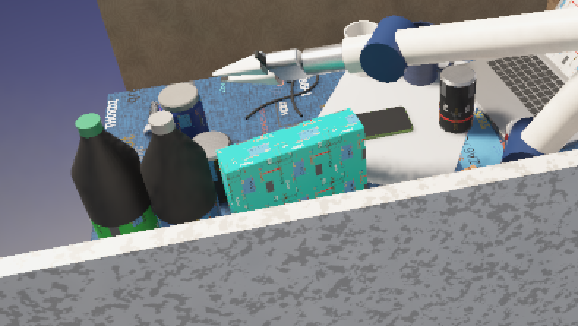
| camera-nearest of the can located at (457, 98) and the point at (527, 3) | The can located at (457, 98). |
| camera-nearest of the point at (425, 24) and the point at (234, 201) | The point at (234, 201). |
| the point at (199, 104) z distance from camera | 123 cm. |
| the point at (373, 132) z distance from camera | 130 cm. |
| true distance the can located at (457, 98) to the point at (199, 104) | 46 cm. |
